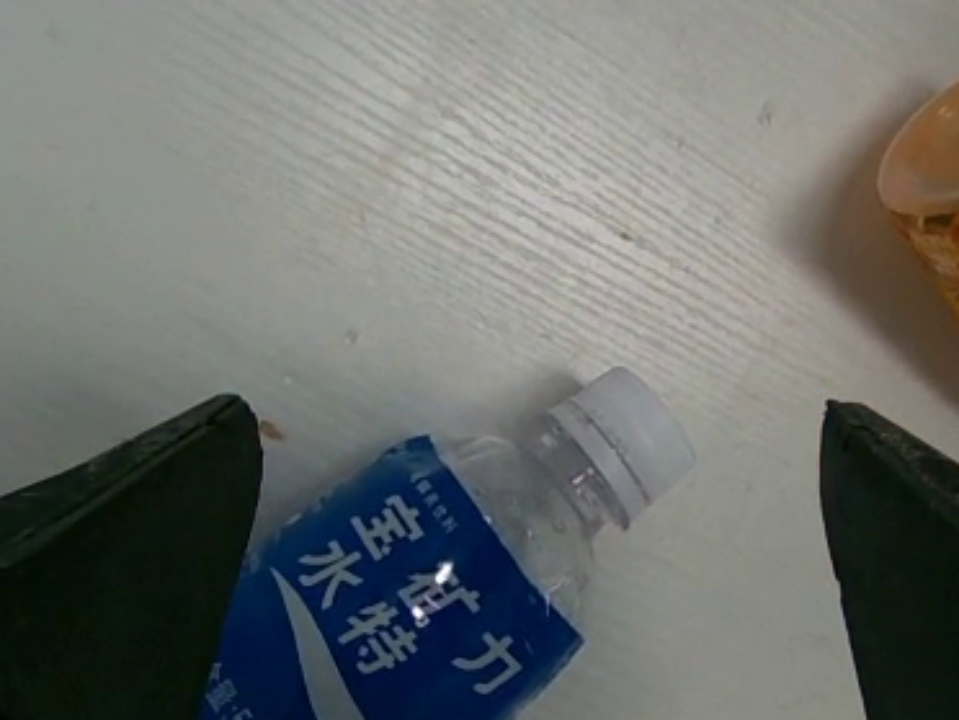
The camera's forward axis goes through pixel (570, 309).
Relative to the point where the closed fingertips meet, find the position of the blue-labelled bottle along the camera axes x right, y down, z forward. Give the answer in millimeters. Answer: (-27, 43, 42)
